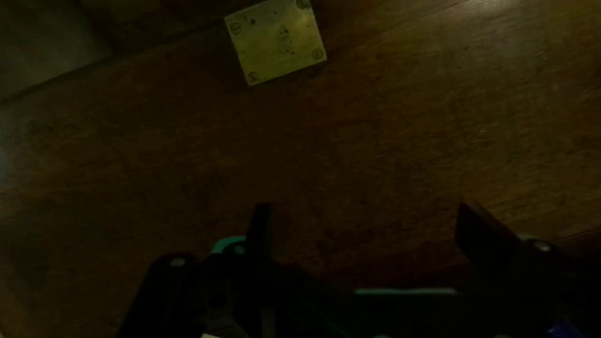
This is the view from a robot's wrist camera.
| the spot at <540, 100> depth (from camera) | 33cm |
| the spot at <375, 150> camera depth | 35cm |
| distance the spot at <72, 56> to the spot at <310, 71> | 53cm |
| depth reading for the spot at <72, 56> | 62cm |
